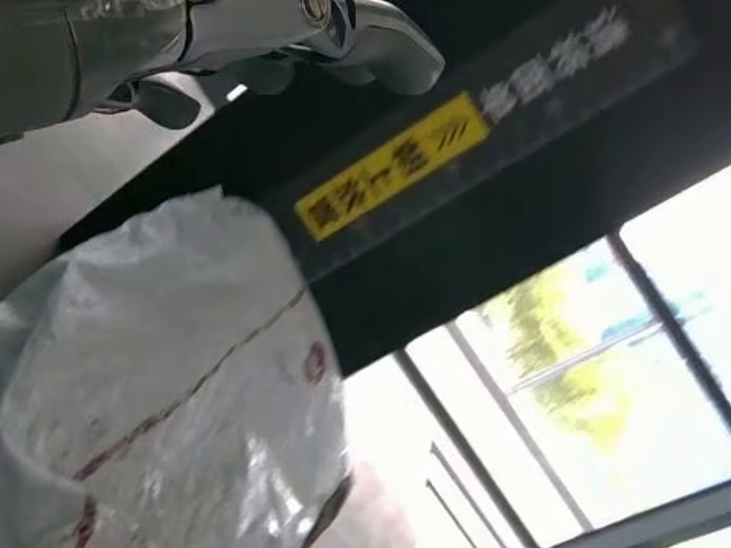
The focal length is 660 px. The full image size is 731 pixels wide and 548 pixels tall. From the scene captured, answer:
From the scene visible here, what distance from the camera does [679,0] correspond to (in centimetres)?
24.3

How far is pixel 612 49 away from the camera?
251 millimetres

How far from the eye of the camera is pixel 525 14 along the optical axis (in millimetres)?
252

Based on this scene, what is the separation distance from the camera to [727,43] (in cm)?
24.6

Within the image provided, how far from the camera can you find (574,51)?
0.253m

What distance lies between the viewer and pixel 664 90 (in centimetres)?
25.3

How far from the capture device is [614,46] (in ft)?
0.823

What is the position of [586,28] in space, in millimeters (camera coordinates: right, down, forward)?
(80, -91, 250)

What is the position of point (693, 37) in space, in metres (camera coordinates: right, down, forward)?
(0.115, -0.084, 0.246)

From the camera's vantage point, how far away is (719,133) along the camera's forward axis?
25.5cm

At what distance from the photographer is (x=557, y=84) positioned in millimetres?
257

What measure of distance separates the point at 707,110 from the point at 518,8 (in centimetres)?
7.7

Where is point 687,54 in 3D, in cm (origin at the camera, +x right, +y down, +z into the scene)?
(11.4, -7.9, 24.8)
